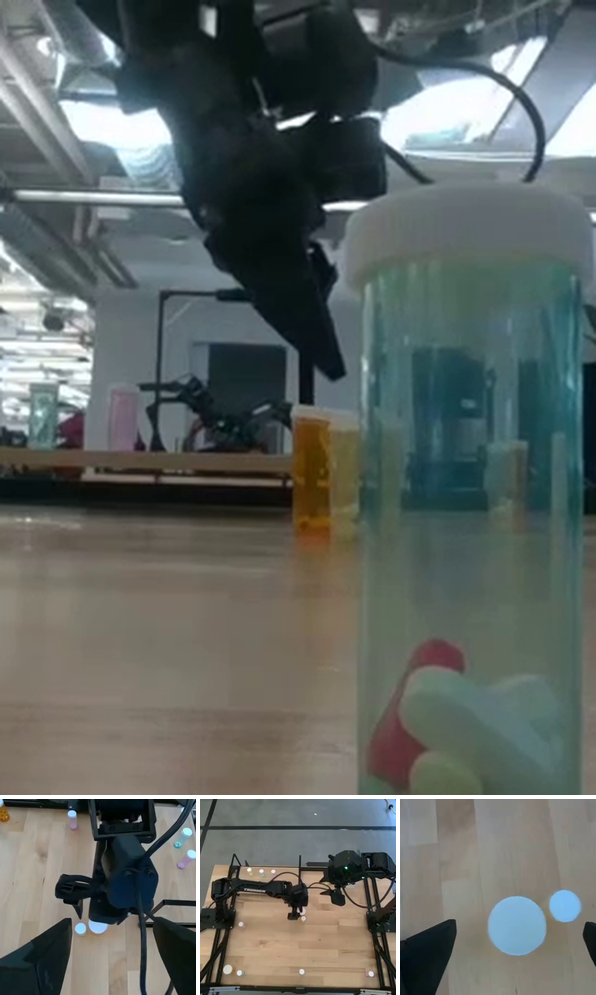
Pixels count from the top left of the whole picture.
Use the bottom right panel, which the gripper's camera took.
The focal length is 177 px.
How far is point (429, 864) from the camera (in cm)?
20.8
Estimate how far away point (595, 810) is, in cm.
21.9
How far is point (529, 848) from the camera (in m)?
0.212
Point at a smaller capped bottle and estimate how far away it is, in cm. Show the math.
Location: (565, 905)
Opposite edges: (549, 905), (581, 905)
Size in the image = 581 - 549 = 32 px
True size ≈ 2.6 cm
Depth = focal length · true size / size in the image = 177 · 2.6 / 32 = 14.4 cm
